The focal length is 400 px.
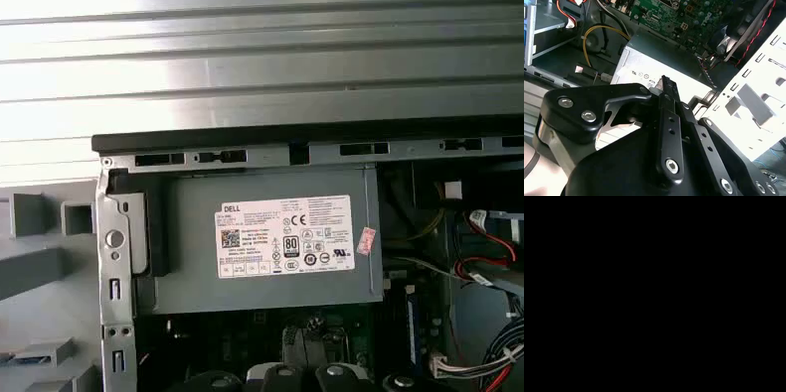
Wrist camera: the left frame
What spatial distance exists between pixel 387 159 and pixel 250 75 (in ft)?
0.694

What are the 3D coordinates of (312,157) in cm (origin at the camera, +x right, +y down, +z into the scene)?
(2.7, -2.1, 21.5)

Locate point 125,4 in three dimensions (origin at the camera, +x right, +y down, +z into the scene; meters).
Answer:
(-0.134, -0.189, 0.388)

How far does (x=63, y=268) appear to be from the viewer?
37.8cm

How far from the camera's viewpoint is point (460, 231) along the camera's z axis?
1.177ft

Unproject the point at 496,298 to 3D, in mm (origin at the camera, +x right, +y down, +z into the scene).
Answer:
(228, 100, 372)

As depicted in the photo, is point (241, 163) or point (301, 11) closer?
point (241, 163)

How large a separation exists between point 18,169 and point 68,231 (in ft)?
0.330

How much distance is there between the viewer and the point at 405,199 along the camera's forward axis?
14.64 inches

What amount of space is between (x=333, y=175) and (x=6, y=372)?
366 mm

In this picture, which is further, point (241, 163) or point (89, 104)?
point (89, 104)

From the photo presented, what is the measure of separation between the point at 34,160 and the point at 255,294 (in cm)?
28.6

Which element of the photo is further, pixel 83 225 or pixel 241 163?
pixel 83 225

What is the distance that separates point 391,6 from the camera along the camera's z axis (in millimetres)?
382

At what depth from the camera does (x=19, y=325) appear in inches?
14.84

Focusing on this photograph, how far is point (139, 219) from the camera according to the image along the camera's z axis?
8.38 inches

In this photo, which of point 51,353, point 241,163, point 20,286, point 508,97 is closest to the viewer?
point 241,163

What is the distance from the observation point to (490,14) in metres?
0.380

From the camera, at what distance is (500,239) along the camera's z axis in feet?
0.955

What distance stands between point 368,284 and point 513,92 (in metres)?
0.289

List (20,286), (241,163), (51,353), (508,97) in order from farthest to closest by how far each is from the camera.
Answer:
(508,97), (51,353), (20,286), (241,163)

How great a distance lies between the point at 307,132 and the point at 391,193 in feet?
0.630

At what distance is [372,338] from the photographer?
0.360 meters
